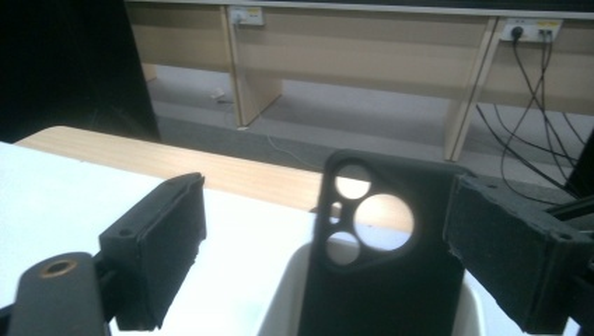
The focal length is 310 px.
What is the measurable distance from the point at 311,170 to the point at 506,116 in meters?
1.224

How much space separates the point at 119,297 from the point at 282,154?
1536mm

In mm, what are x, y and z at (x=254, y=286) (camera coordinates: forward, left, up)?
(262, 37, -102)

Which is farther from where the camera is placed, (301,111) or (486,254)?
(301,111)

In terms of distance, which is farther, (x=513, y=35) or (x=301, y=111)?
(x=301, y=111)

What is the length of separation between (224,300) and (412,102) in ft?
6.883

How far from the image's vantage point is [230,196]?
0.360 m

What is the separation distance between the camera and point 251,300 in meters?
0.251

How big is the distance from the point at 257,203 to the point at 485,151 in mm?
1639

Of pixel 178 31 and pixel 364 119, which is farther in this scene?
pixel 364 119

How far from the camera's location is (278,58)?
5.052 ft

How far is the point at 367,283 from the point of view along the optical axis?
16.1 centimetres

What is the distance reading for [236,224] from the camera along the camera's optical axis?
1.056 feet

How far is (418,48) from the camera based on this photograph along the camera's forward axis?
4.358ft

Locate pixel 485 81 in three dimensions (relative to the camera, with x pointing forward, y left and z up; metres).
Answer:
(1.313, -0.817, 0.375)

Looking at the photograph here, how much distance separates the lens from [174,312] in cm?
24.4

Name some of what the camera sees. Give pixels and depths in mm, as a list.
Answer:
- phone case [381,287]: 160 mm

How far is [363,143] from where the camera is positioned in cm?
167.9
